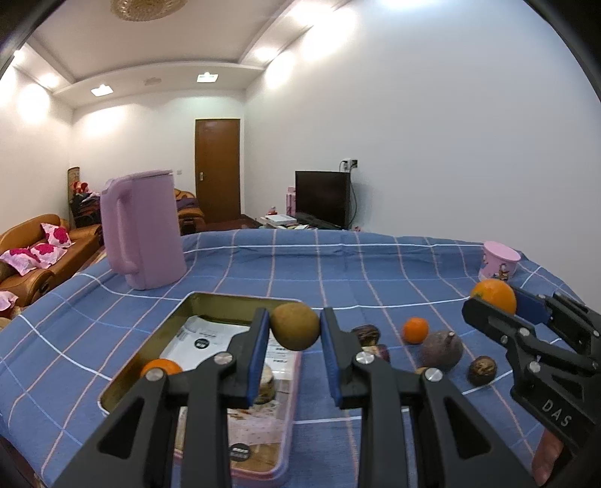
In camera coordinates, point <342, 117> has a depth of 1.6m.
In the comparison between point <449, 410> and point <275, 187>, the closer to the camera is point <449, 410>.
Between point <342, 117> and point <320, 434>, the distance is 2.0m.
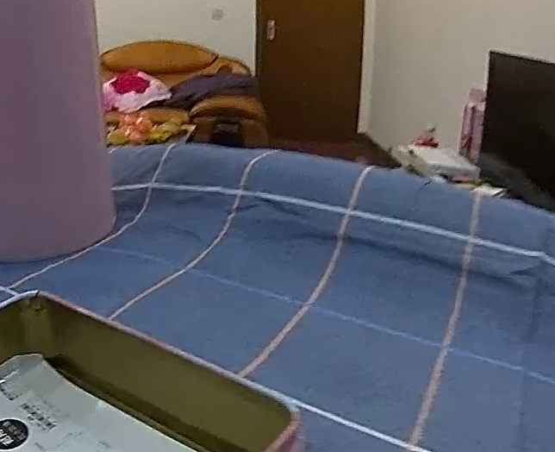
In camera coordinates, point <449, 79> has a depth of 2.8m.
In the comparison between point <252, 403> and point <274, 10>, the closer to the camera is point <252, 403>.
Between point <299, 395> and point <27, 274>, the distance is 0.2m.
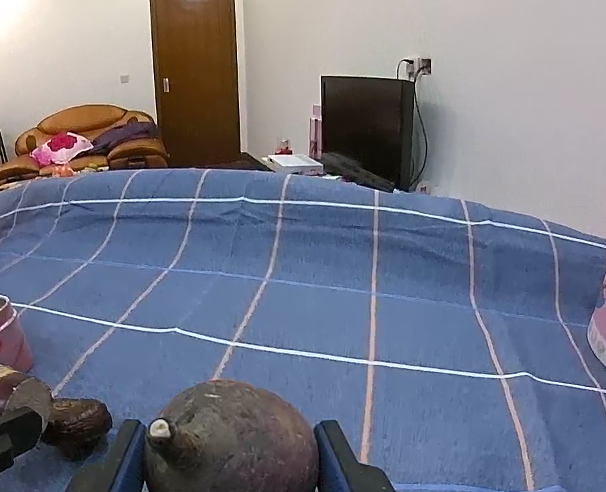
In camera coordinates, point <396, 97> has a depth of 1.5m.
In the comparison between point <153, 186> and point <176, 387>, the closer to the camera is point <176, 387>.
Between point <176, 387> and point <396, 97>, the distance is 1.5m.
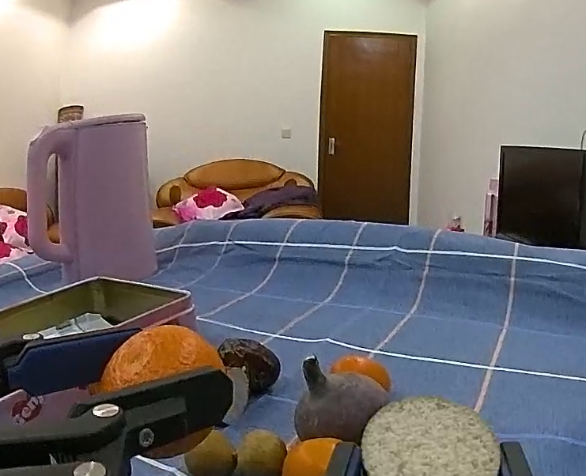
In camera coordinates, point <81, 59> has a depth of 4.4m.
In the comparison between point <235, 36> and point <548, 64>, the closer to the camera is point <548, 64>.
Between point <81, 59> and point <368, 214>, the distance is 3.4m.
